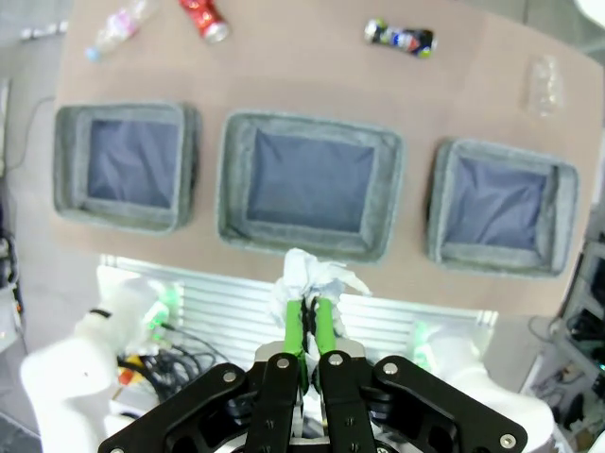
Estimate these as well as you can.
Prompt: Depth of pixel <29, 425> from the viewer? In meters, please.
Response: About 2.075 meters.

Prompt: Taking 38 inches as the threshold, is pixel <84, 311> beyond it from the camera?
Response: Yes.

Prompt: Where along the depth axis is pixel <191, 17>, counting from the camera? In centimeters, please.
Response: About 53.7 centimeters.

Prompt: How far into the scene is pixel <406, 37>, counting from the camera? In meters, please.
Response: About 0.492 meters.

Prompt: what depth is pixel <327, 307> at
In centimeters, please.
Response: About 13.7 centimeters.

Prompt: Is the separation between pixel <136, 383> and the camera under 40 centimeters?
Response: No.

